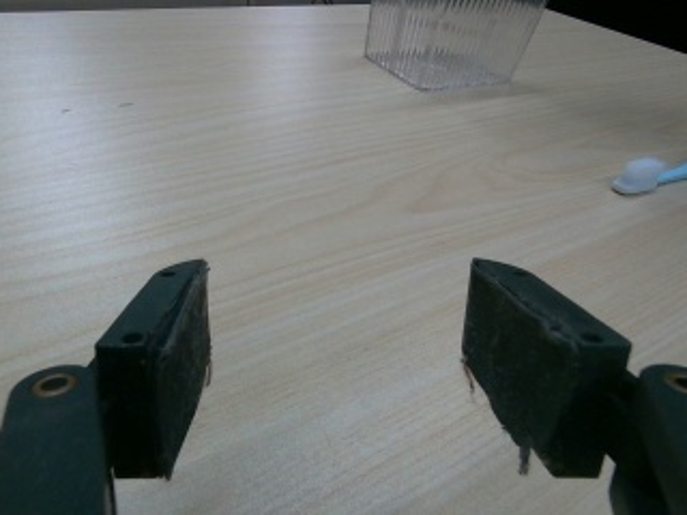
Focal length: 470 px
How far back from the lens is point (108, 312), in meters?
0.159 m.
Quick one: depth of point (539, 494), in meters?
0.135 m.
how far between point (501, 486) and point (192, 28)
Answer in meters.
0.497 m.
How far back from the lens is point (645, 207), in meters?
0.290 m.
